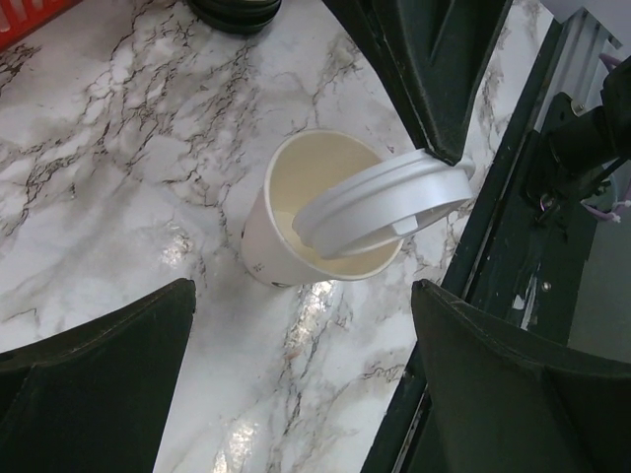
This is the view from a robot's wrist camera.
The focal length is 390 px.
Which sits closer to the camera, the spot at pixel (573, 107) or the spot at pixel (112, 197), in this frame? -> The spot at pixel (112, 197).
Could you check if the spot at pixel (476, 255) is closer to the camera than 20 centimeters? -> No.
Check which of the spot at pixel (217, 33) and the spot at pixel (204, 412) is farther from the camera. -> The spot at pixel (217, 33).
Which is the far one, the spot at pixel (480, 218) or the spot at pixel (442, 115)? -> The spot at pixel (480, 218).
